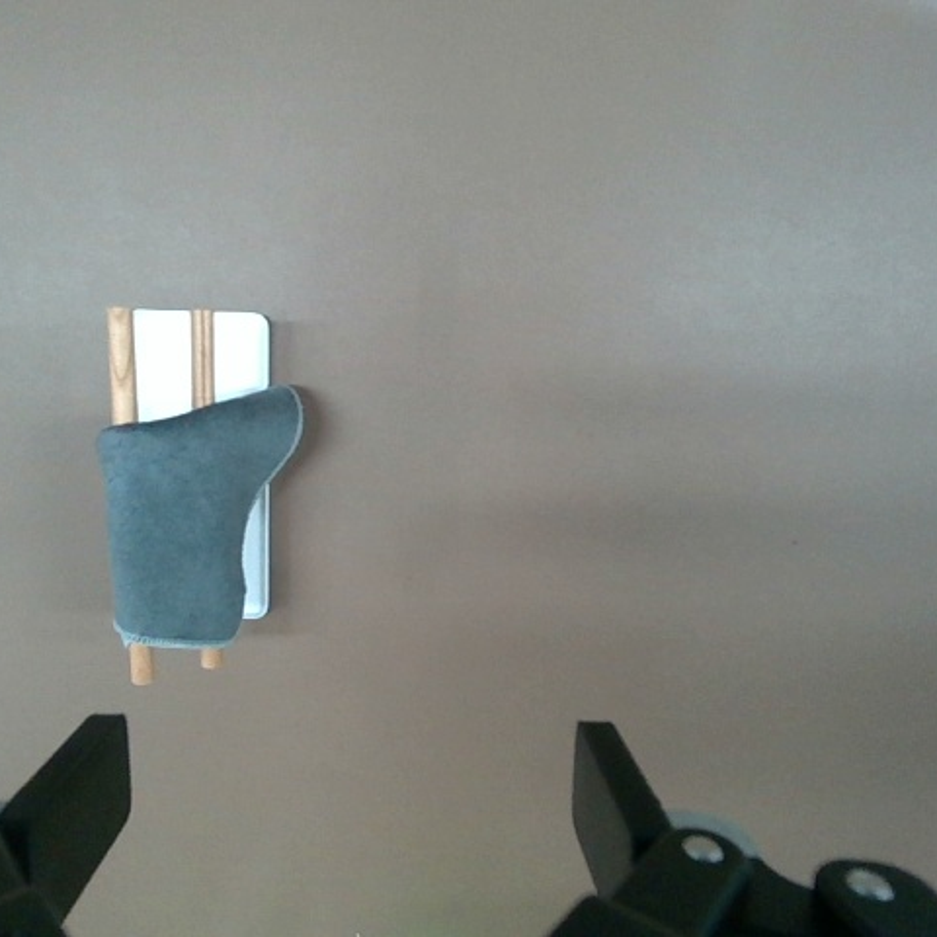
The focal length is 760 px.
Q1. How far does the dark grey towel at (186, 477) sit to either side of the jaws? Reply in plain English.
A1. Probably 124 millimeters left.

Q2. Range to the dark grey towel at (186, 477)? Reply in plain English.
A2. It's about 469 millimeters away.

Q3. Before grasping, in my camera's picture, do I need to go up or down to point straight at the dark grey towel at (186, 477)? Reply in plain English.
A3. I'd say up.

